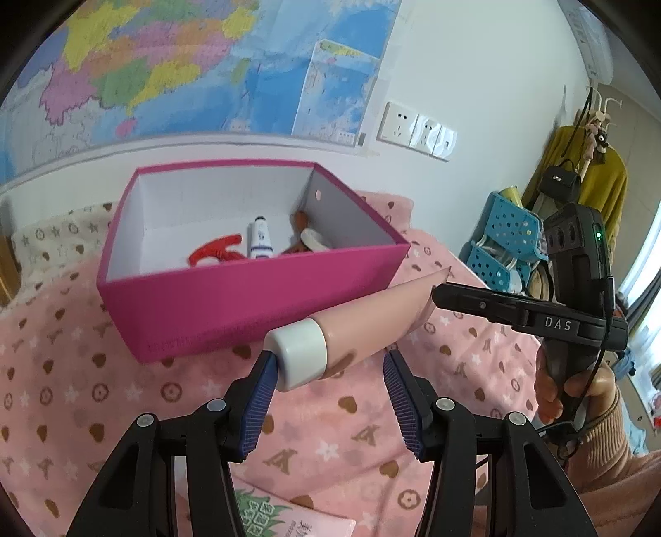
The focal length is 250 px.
> which one closer to camera, point x=354, y=225 or the single bright pink box at x=247, y=301?
[A] point x=354, y=225
[B] the single bright pink box at x=247, y=301
[B] the single bright pink box at x=247, y=301
> Taking depth into account, what's the distance between point x=129, y=373 and the cloth at x=123, y=392 (inches)?
0.8 in
> Out of the cloth at x=123, y=392 and point x=127, y=199, which one is the farther away?
[A] point x=127, y=199
[B] the cloth at x=123, y=392
[A] point x=127, y=199
